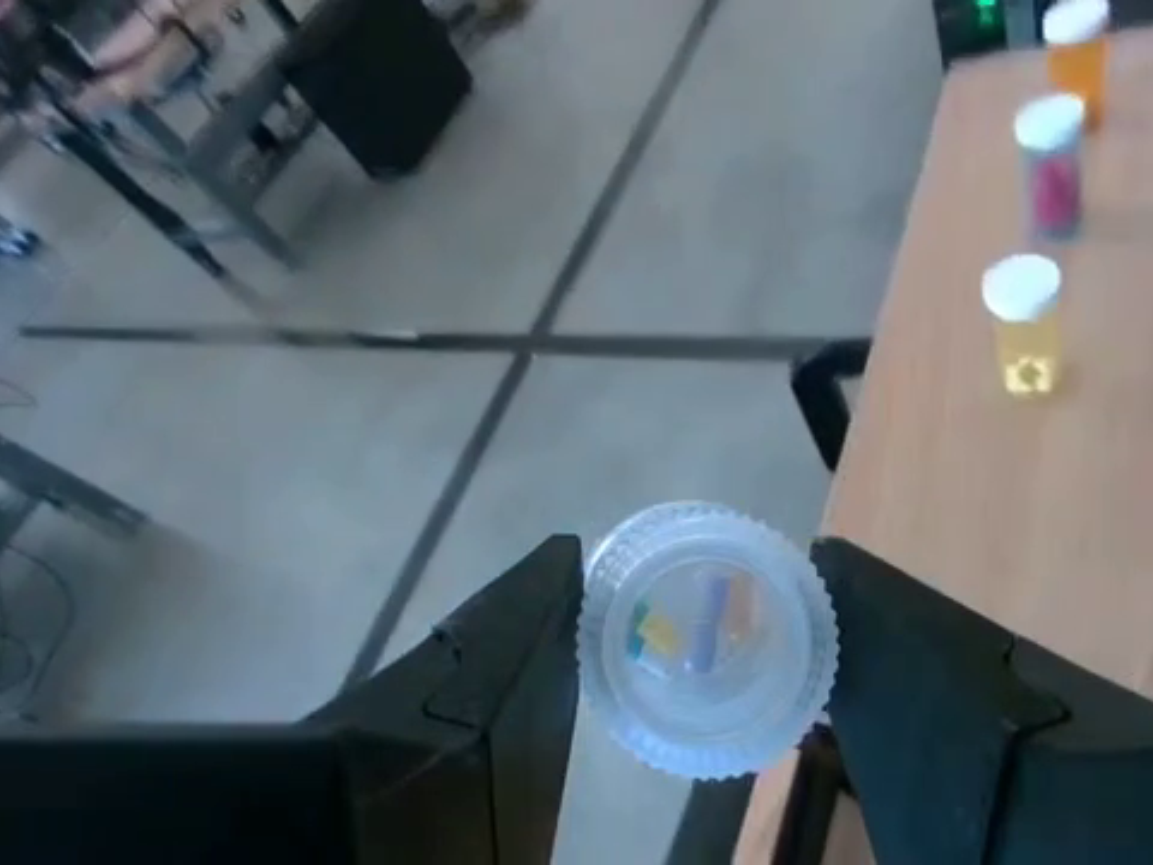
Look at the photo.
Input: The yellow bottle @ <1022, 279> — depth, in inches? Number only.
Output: 11.2
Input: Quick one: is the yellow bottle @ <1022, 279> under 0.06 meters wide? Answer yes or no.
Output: Yes.
